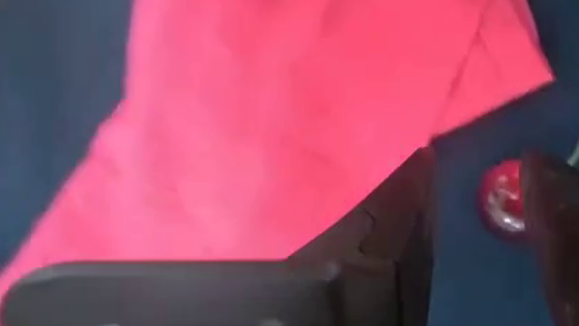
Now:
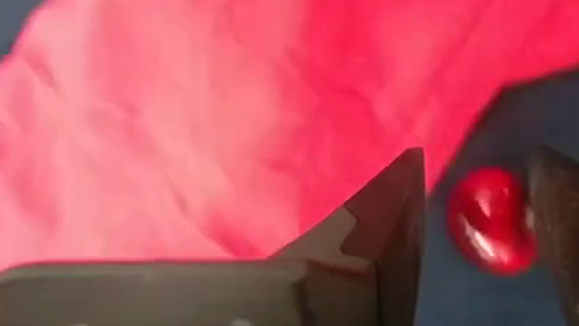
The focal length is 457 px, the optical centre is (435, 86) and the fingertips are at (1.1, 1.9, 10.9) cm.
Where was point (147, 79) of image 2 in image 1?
[181, 165]
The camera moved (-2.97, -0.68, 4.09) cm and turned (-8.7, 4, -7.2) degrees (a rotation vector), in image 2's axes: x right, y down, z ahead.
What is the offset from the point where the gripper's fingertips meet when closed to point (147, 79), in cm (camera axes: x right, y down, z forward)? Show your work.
Same point in image 1: (181, 165)
Lens distortion: small, but there's too little parallax to triangulate reliably
Depth by eye ≈ 11.9 cm
Right of the camera = (x - centre x) · depth / focal length = (147 - 435) · 11.9 / 457 = -7.5 cm
Down from the camera = (y - centre y) · depth / focal length = (79 - 86) · 11.9 / 457 = -0.2 cm
Offset = (right, down, depth) - fingertips = (-7.5, -0.2, 11.9) - (1.1, 1.9, 10.9) = (-8.6, -2.1, 1.0) cm
Between the fingers? no
